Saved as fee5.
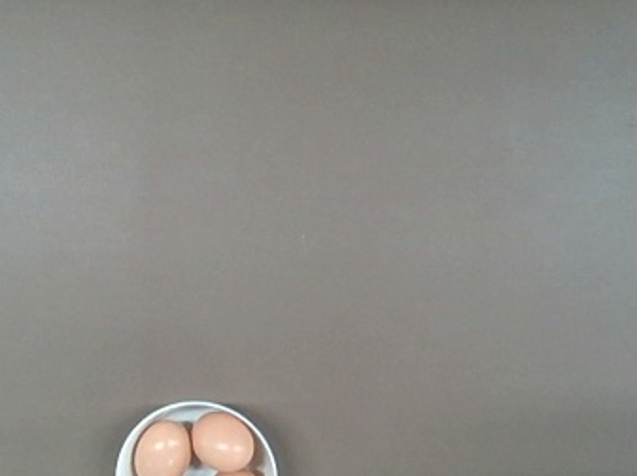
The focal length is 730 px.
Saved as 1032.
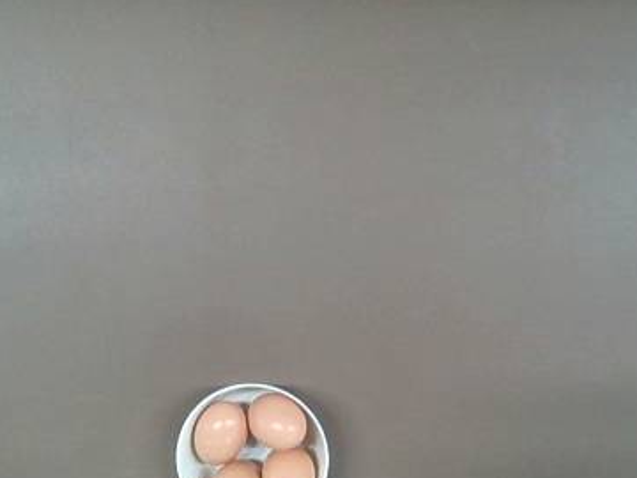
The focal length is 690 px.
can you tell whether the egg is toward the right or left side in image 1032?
left
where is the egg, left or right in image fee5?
left
